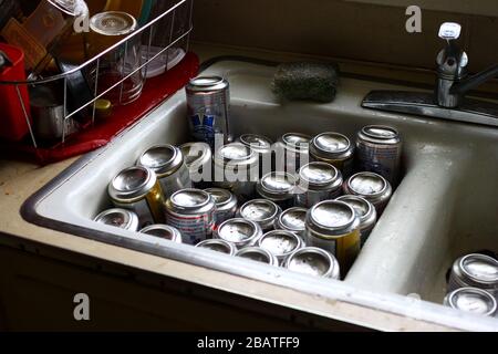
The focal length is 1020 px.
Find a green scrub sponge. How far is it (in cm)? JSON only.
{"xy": [307, 81], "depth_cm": 149.3}
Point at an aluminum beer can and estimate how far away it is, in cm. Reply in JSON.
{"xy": [334, 231], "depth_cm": 123.1}
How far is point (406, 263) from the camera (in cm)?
122.1
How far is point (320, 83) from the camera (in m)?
1.488
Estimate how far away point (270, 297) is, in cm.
111.6
